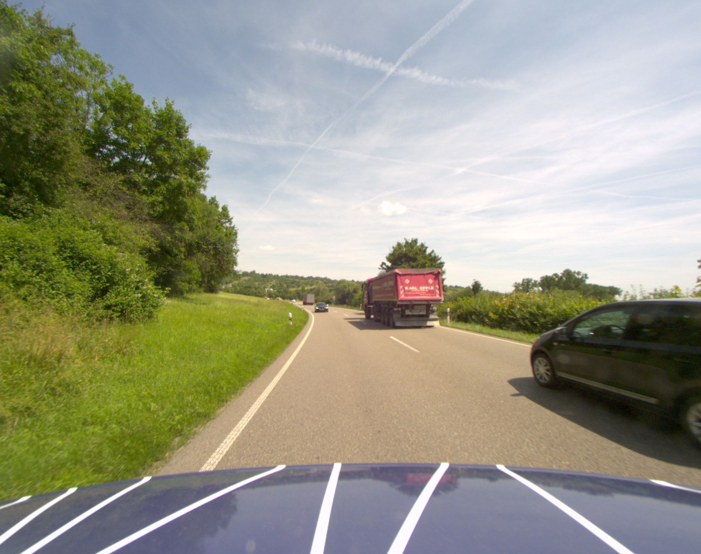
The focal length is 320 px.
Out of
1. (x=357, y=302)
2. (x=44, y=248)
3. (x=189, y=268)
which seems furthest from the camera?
(x=357, y=302)

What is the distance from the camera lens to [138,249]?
11.8 m

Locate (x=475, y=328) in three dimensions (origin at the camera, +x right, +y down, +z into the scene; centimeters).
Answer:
(641, 267, 1637)

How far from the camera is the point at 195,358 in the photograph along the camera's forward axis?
8465mm

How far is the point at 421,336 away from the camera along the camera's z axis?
14.3 m

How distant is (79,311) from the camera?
774 cm

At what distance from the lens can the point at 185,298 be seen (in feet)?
104

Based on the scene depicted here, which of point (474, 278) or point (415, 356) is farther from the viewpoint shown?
point (474, 278)

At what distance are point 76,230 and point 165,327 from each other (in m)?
4.22

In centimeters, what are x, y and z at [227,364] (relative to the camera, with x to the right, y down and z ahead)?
(-312, 223, 779)

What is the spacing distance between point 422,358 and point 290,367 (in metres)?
3.67

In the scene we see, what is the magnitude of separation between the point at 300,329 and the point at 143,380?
11.3 meters

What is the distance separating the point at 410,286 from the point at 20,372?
42.8 feet

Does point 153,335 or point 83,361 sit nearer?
point 83,361

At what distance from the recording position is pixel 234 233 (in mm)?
55837

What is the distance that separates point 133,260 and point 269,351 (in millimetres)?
6489

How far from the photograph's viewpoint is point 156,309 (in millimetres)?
10827

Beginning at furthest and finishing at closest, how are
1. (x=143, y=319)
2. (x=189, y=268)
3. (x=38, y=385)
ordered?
(x=189, y=268)
(x=143, y=319)
(x=38, y=385)

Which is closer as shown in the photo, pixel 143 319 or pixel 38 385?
pixel 38 385

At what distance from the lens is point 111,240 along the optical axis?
34.8 ft

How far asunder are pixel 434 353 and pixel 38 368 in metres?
8.93

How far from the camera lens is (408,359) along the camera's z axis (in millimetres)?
8671

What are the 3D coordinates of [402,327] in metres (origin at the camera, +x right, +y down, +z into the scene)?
(2.50, 2.43, 15.09)
